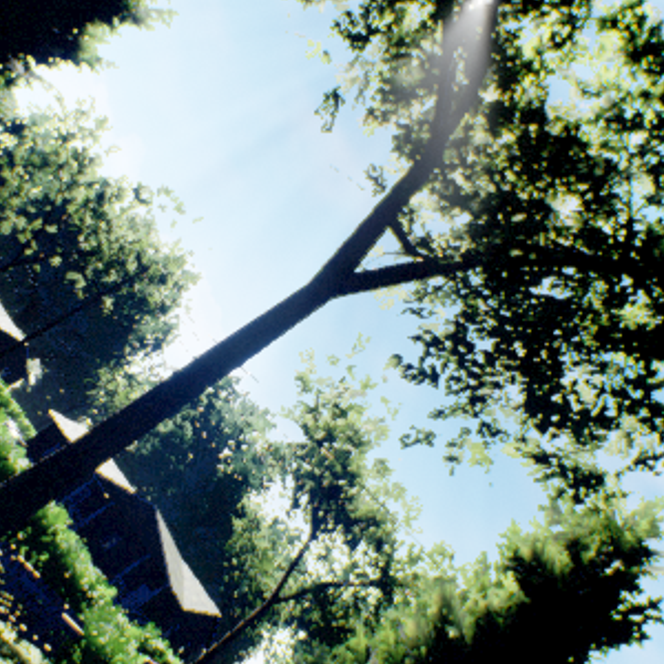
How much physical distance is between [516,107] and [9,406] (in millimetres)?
65523

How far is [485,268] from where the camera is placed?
441 inches

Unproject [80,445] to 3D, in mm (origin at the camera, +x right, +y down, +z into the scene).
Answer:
(-3718, 1673, 9884)

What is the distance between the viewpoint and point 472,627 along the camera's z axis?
19378 mm

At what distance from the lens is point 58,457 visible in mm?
9757

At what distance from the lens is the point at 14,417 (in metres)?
69.8

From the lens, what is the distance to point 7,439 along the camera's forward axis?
24.1 metres

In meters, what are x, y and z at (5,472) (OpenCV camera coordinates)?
(-11.45, 4.91, 23.13)

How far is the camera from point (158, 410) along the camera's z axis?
1046cm

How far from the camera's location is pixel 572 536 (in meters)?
21.3

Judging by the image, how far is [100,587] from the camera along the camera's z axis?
21.1 metres

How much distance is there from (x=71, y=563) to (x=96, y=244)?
4359cm

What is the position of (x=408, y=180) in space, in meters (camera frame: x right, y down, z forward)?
(1.29, -2.79, 13.57)

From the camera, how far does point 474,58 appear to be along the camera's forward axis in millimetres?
15650
